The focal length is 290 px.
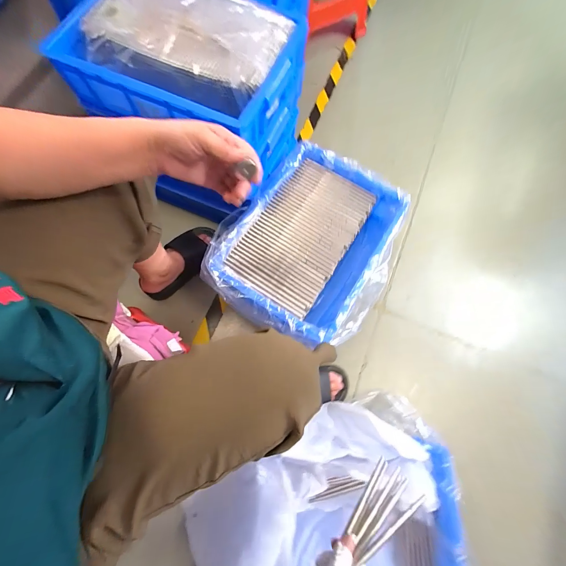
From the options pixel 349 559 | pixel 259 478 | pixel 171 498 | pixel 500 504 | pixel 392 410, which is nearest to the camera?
pixel 171 498

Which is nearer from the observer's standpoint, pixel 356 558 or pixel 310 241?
pixel 356 558

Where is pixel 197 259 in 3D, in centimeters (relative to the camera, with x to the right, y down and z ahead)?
(-22.5, -6.3, 76.0)

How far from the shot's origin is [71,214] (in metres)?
0.389

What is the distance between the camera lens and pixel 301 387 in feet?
1.055

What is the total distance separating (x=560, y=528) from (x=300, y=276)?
861mm

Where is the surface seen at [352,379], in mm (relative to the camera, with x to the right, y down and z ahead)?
(179, 250, 740)

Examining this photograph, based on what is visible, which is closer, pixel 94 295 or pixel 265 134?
pixel 94 295

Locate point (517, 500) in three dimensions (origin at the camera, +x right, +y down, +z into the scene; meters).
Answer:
(0.611, 0.567, 0.750)

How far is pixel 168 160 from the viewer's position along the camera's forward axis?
1.146ft

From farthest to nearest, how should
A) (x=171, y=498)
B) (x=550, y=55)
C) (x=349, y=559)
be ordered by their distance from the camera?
(x=550, y=55) > (x=349, y=559) > (x=171, y=498)

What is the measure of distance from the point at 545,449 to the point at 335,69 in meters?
1.345

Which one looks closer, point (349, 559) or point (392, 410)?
point (349, 559)

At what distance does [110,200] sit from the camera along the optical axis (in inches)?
16.04

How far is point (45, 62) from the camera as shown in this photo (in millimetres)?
1398

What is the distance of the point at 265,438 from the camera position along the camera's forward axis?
30.1cm

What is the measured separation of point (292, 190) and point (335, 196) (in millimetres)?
104

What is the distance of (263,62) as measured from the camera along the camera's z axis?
1.667 feet

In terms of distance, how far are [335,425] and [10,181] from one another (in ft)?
2.182

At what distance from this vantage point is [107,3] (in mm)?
524

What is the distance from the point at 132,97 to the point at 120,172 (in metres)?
0.293

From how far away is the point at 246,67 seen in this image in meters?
0.508

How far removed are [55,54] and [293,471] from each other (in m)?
0.908
